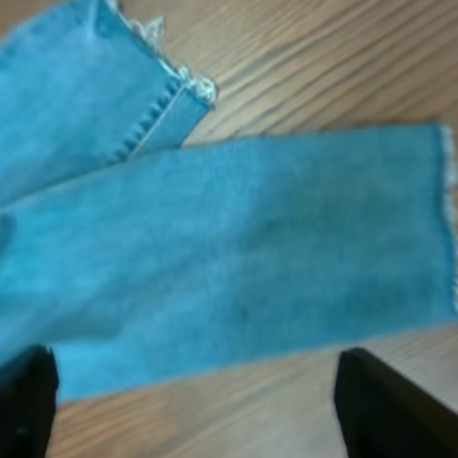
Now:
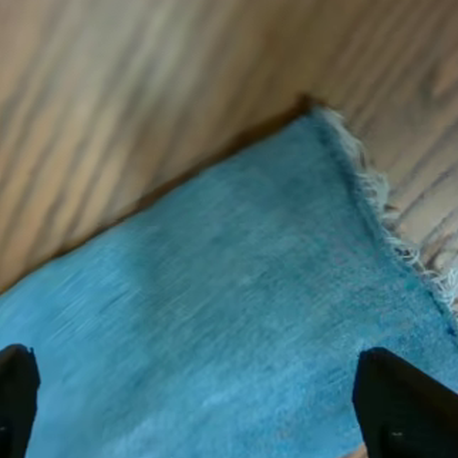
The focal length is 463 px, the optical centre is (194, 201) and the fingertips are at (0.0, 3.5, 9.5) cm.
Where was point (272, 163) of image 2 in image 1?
[405, 139]
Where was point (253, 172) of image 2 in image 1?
[394, 140]
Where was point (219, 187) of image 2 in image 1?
[373, 139]
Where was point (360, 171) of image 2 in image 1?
[449, 163]
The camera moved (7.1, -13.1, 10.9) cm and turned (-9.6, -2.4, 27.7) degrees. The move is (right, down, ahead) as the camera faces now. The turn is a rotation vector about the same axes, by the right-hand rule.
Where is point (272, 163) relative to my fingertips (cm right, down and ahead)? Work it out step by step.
Same point in image 1: (405, 139)
Lens distortion: small
With the camera's turn undone = (405, 139) rotated by (9.6, 2.4, -27.7) degrees = (364, -46)
Disparity in y = -46 − 163 = -209 px
Pixels from centre = -46 − 201 = -247 px
Depth = (focal length × move down − pixels from centre × move ahead) / disparity = (463 × (-13.1) − (-247) × 10.9) / (-209) = (-6065.3 − (-2692.3)) / (-209) = -3373 / (-209) = 16.1 cm
Right of the camera = (x − centre x) × depth / focal length = (272 − 194) × 16.1 / 463 = 2.7 cm
Down from the camera = (y − centre y) × depth / focal length = (163 − 201) × 16.1 / 463 = -1.3 cm
Offset = (right, down, depth) − fingertips = (2.7, -1.3, 16.1) − (0.0, 3.5, 9.5) = (2.7, -4.8, 6.6) cm
If I closed now, would that point be between the fingertips? no
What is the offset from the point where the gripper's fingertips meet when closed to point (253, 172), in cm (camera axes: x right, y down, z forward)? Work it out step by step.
Same point in image 1: (394, 140)
Lens distortion: small
With the camera's turn undone = (394, 140) rotated by (9.6, 2.4, -27.7) degrees = (354, -39)
Disparity in y = -39 − 172 = -211 px
Pixels from centre = -39 − 201 = -240 px
Depth = (focal length × move down − pixels from centre × move ahead) / disparity = (463 × (-13.1) − (-240) × 10.9) / (-211) = (-6065.3 − (-2616)) / (-211) = -3449.3 / (-211) = 16.3 cm
Right of the camera = (x − centre x) × depth / focal length = (253 − 194) × 16.3 / 463 = 2.1 cm
Down from the camera = (y − centre y) × depth / focal length = (172 − 201) × 16.3 / 463 = -1.0 cm
Offset = (right, down, depth) − fingertips = (2.1, -1.0, 16.3) − (0.0, 3.5, 9.5) = (2.1, -4.5, 6.8) cm
If I closed now, would that point be between the fingertips? no
